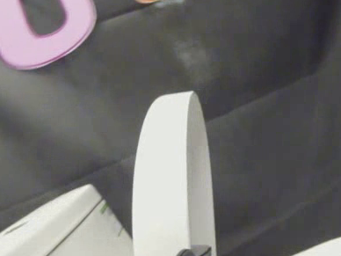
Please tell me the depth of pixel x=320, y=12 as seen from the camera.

About 767 mm.

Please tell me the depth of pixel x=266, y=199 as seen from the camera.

About 713 mm.

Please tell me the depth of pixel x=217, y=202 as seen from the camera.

About 682 mm.

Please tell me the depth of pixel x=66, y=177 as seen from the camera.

About 617 mm.

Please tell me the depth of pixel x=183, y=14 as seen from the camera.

About 669 mm.

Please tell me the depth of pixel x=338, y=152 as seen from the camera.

About 773 mm.

